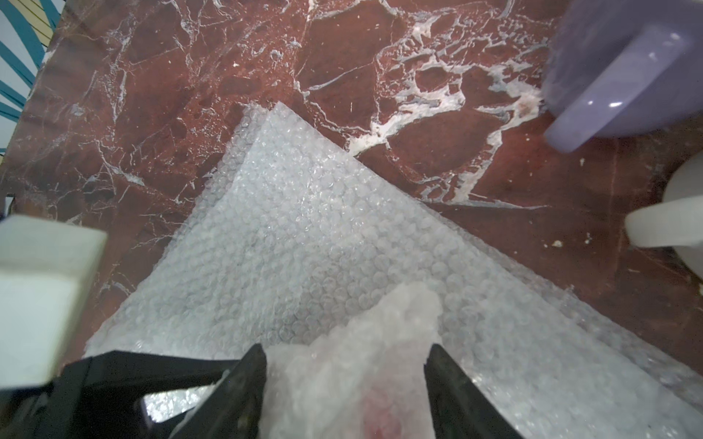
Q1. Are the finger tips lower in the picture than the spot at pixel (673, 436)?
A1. no

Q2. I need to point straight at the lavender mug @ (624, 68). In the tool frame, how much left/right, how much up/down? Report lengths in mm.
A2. 105mm to the right / 93mm up

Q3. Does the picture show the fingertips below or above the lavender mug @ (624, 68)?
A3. below

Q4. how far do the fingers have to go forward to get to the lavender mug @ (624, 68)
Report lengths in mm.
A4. 46mm

